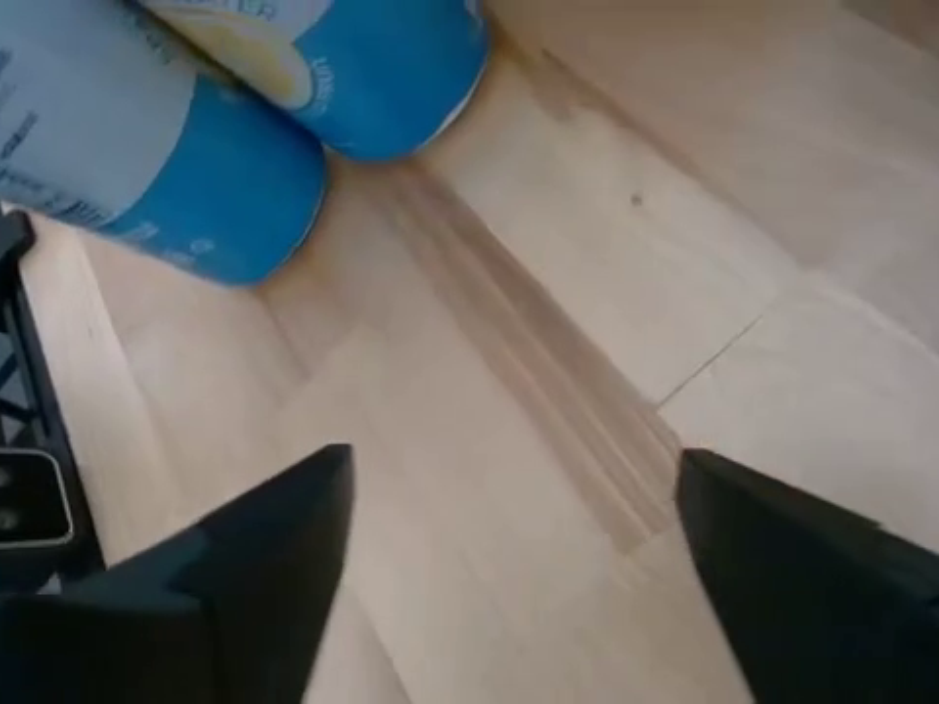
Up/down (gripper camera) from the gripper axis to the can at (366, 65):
Up.
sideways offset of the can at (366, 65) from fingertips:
Left 0.033 metres.
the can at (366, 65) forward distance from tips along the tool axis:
0.082 metres.
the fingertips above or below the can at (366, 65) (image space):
Below.
